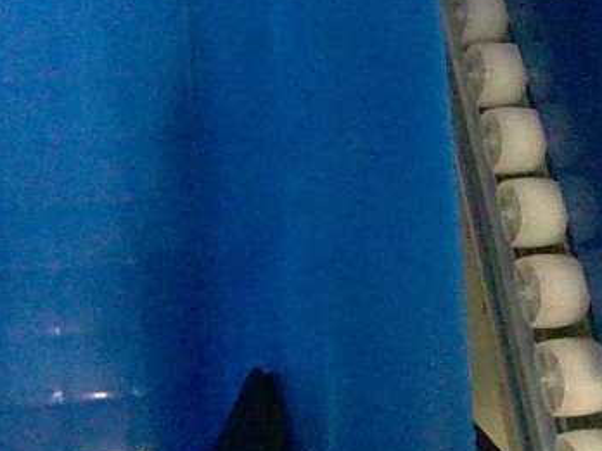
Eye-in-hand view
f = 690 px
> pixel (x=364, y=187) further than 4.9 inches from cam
no
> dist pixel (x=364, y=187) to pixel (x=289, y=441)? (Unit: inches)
1.2 inches
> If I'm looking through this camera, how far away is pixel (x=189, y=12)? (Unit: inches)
9.4 inches
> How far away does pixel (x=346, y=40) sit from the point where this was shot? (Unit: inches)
2.8 inches
